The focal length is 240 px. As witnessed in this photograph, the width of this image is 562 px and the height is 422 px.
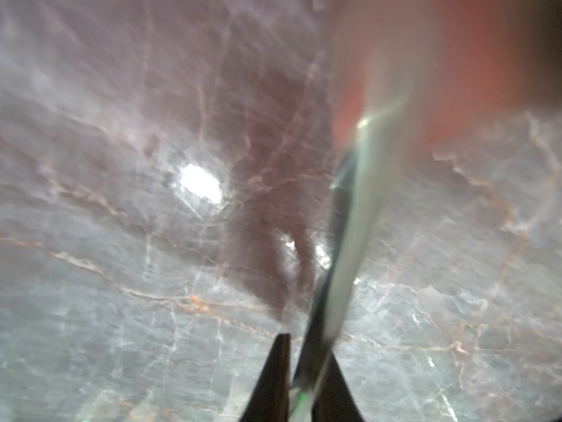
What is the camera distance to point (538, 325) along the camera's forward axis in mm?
104

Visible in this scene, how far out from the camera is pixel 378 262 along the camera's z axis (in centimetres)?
8.6

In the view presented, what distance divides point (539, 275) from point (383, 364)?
0.259 ft

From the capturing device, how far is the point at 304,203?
0.246 feet

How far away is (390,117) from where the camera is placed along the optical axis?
62 millimetres

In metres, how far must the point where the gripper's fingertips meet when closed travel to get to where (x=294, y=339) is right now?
0.015

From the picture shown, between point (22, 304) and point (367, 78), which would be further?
point (22, 304)

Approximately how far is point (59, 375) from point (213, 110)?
0.144m

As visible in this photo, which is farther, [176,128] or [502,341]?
[502,341]

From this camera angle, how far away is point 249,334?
0.107 metres

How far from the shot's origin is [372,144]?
6.5 cm

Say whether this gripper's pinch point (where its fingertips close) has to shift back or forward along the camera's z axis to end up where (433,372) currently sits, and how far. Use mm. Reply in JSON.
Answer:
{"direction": "forward", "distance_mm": 28}

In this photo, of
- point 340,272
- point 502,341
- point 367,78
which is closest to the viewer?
point 367,78

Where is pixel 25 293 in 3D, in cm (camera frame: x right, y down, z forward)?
(-9.3, 2.8, 9.6)

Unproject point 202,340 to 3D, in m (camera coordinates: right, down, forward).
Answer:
(-0.034, 0.054, 0.109)

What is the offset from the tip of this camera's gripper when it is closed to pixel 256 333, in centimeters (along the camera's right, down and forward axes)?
(-1.9, 0.1, 1.2)

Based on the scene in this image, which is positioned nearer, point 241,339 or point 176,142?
point 176,142

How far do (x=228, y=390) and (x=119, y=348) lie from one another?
0.058 meters

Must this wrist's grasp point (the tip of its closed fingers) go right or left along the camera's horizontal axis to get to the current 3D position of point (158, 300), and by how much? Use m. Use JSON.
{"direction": "left", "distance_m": 0.056}

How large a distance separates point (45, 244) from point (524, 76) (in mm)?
149

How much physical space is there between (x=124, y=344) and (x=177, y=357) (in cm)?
2.3

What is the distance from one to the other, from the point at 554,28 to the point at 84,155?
0.405 ft

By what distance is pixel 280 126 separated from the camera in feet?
0.210

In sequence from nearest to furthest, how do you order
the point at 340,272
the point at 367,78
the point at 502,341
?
1. the point at 367,78
2. the point at 340,272
3. the point at 502,341

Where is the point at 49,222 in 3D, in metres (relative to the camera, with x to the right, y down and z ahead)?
(-0.072, 0.003, 0.081)

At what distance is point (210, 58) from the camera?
57mm

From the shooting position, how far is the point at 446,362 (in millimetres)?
119
